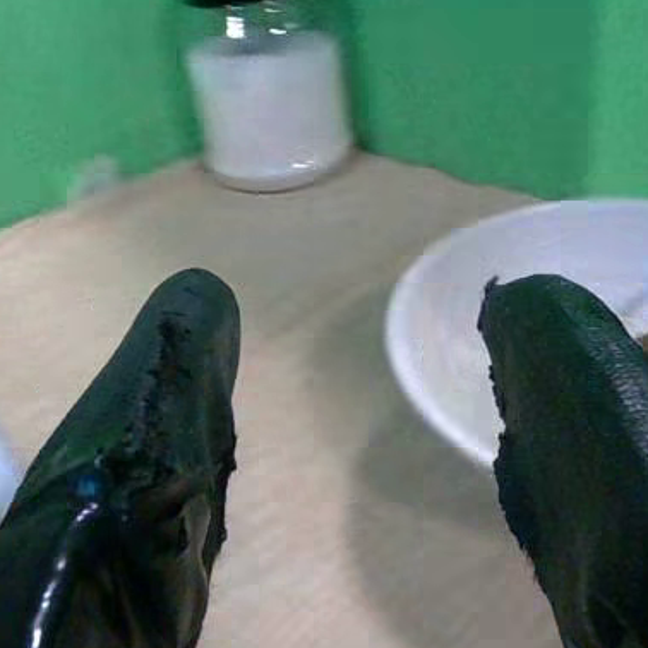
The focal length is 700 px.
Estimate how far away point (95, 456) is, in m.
0.061
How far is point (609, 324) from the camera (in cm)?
7.7
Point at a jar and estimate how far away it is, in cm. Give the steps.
Location: (263, 48)
Edges: (191, 79), (339, 50)
Size in pixels = √((339 − 191)² + (79 − 50)²) = 151 px
True size ≈ 10.6 cm
Distance = focal length × true size ÷ size in pixels = 700 × 10.6 ÷ 151 = 49.1 cm
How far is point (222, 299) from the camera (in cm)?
9.3
